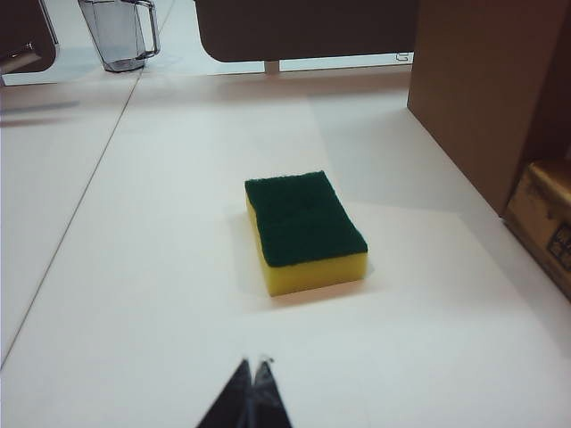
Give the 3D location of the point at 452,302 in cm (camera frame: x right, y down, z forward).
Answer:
(10.4, 5.7, 26.6)

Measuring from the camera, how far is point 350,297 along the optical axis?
27.0 cm

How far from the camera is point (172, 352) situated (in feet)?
0.783

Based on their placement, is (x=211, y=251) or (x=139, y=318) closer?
(x=139, y=318)

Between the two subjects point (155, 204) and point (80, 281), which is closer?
point (80, 281)

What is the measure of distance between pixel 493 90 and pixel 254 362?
0.276 metres

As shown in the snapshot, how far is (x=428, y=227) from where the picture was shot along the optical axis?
1.072 ft

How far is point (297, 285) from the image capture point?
27.1 centimetres

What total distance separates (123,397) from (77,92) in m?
0.492

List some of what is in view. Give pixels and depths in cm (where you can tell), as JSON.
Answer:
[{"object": "clear glass mug", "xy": [120, 34]}, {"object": "yellow sponge", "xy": [305, 232], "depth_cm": 28.2}]

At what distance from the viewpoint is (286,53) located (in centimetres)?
60.3

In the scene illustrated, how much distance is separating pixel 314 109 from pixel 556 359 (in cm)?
38.0

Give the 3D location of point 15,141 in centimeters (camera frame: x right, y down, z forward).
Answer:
(-31.0, -8.3, 45.4)

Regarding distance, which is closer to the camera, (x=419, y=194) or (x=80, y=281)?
(x=80, y=281)

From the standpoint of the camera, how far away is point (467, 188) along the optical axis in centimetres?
37.1

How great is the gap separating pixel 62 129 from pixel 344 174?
335 mm

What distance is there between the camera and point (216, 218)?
341mm

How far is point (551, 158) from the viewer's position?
0.991ft
